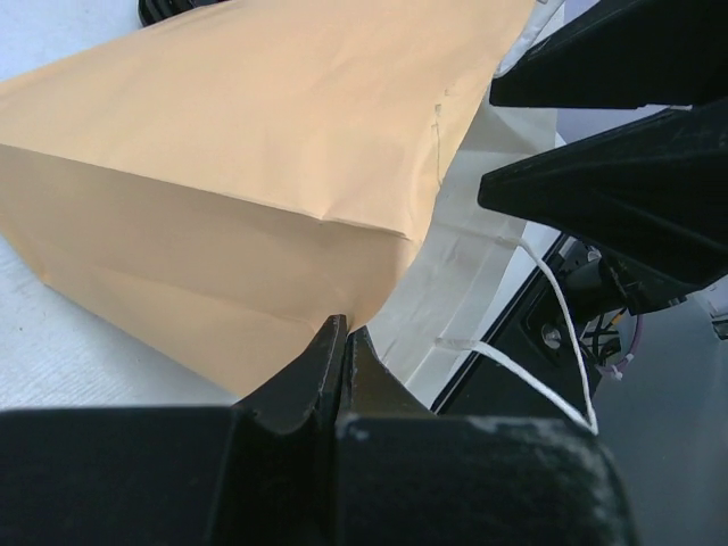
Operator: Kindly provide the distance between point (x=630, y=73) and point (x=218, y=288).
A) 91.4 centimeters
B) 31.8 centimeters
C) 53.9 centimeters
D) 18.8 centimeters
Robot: D
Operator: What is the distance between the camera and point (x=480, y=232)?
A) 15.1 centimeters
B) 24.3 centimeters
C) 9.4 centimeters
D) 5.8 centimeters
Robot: B
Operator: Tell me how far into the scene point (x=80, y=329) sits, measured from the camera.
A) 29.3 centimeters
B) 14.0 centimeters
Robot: A
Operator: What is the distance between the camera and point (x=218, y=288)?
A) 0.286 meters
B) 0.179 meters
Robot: B
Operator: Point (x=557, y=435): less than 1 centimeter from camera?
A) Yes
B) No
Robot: B
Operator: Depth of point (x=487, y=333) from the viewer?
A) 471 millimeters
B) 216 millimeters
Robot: A
